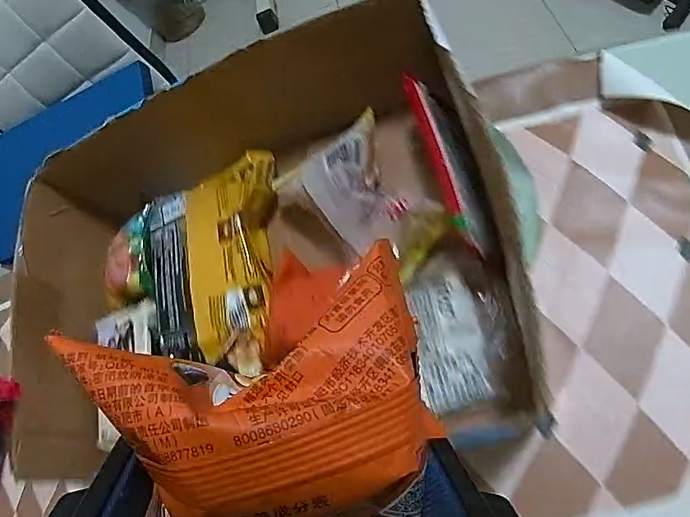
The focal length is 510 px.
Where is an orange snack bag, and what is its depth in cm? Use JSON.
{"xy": [328, 436], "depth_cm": 9.0}
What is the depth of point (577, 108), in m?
0.293
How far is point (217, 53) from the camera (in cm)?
159.9
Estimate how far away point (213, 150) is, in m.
0.382
